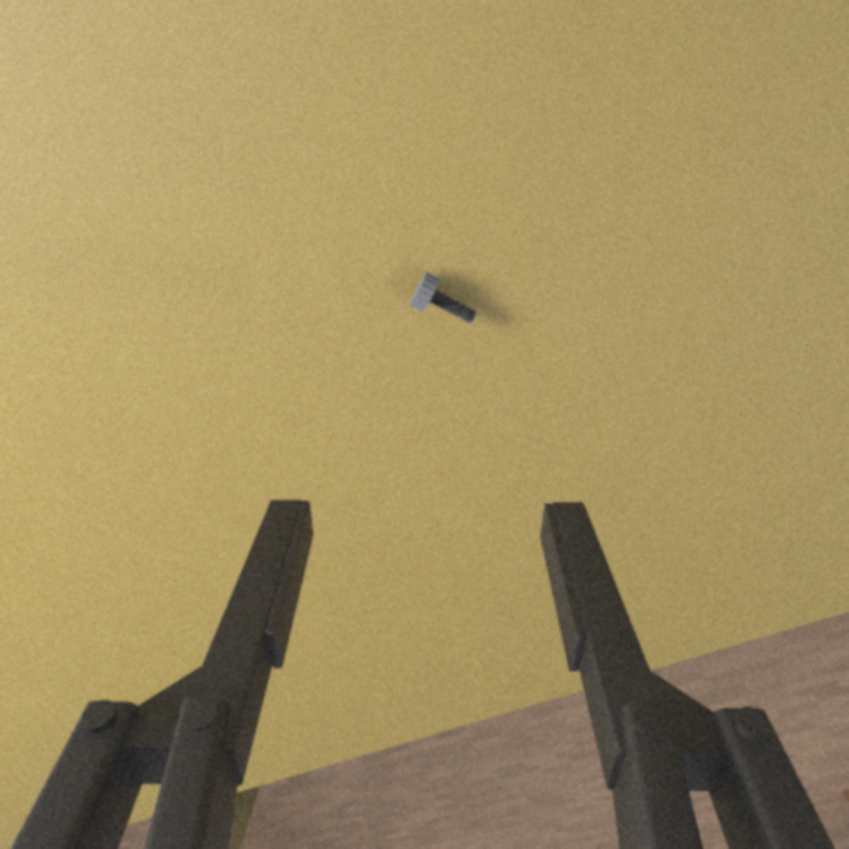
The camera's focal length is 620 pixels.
State the distance between the gripper fingertips and the spot at (719, 352). Measure in inches. Roughly is fine. Use a full sentence.
From the end effector fingertips to the spot at (719, 352) it is 7 inches.
Fingertip proximity: the bolt seen at (438, 299) or the spot at (267, 237)? Use a full sentence.
Considering the bolt seen at (438, 299) and the spot at (267, 237), the one nearest the gripper tips turns out to be the bolt seen at (438, 299).
Relative to the hand, does the spot at (739, 284) fall on the left or right? Tell me briefly.
The spot at (739, 284) is positioned to the gripper's right.
Project the fingertip-to-spot at (739, 284) vector onto the approach axis: how long is it (inches)? Roughly is fine. Use a full sentence.
Along where the gripper points, the separation between its tips and the spot at (739, 284) is 5 inches.
